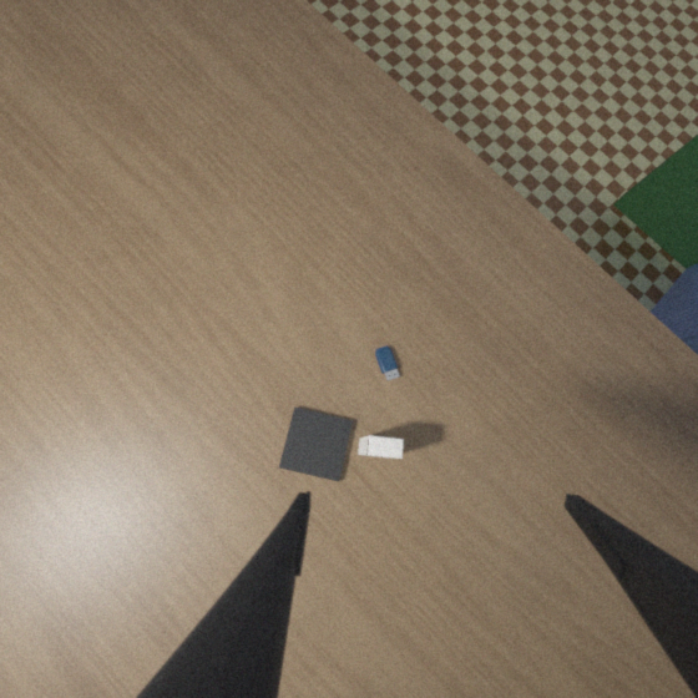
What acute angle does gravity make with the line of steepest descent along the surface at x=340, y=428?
Approx. 90 degrees.
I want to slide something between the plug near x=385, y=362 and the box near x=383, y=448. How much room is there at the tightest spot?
Approx. 0.06 m.
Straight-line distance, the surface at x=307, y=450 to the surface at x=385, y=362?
Approx. 0.12 m.
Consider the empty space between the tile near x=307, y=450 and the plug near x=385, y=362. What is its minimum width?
Approx. 0.06 m.
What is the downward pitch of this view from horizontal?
Approx. 75 degrees.
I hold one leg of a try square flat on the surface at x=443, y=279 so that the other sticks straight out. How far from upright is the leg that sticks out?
Approx. 0 degrees.
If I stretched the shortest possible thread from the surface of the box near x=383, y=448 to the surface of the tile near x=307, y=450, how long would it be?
Approx. 0.01 m.
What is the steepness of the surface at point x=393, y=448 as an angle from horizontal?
Approx. 0 degrees.
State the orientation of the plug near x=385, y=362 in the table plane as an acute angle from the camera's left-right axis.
Approx. 71 degrees.
